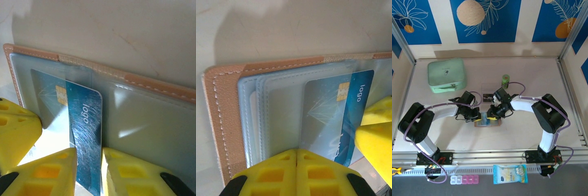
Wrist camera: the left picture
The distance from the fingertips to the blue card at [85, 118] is 24 mm.
